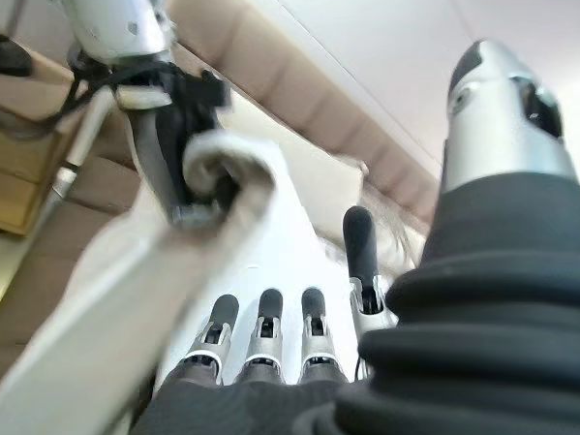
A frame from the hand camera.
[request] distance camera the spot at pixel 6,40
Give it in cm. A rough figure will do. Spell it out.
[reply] seventy-two centimetres
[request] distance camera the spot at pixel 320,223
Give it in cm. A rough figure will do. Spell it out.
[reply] one hundred one centimetres
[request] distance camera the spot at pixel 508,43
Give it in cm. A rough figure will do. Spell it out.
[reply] one hundred twenty-six centimetres
